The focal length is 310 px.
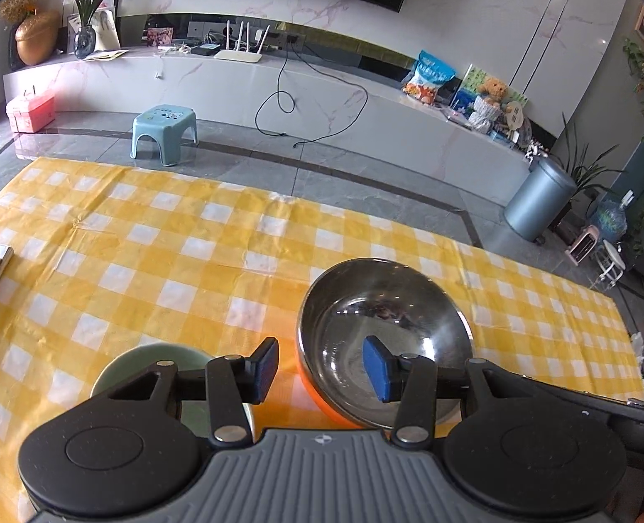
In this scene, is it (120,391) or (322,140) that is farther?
(322,140)

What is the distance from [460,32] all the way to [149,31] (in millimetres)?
1548

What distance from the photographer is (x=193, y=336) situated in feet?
0.73

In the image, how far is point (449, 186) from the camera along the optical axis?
1416mm

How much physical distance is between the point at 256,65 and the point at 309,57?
12.12 inches

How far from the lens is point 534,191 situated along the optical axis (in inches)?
47.62

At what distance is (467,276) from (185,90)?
1.33m

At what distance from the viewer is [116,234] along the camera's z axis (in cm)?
26.1

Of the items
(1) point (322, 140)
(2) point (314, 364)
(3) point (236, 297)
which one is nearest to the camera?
(2) point (314, 364)

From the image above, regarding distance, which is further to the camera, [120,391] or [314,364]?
[314,364]

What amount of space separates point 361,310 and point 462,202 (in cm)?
134.4

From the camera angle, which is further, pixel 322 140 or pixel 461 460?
pixel 322 140

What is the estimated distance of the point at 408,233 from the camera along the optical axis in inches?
14.90

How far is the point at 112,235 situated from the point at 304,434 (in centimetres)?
29.4

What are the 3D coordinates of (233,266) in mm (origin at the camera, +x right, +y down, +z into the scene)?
(-81, 4, 276)

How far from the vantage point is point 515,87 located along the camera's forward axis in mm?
1200

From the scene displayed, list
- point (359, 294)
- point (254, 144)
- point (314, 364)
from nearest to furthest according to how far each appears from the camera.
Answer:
point (314, 364), point (359, 294), point (254, 144)

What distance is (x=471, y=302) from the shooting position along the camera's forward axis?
327 millimetres

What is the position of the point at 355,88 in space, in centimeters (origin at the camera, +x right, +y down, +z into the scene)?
(13.7, -71.1, 112.6)

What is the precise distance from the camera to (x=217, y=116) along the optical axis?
3.986ft

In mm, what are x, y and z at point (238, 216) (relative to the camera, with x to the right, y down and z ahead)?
(-88, -48, 321)

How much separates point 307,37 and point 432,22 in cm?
58.6

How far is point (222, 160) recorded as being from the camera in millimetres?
1076
